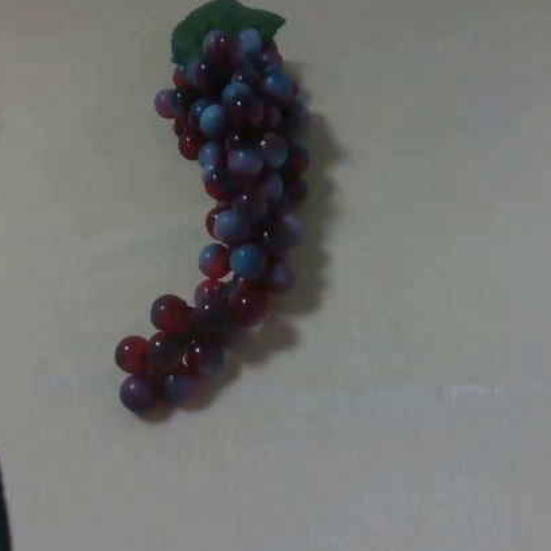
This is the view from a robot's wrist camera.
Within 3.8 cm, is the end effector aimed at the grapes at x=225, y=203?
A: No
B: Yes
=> A
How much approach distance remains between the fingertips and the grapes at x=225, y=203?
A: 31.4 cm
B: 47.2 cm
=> A
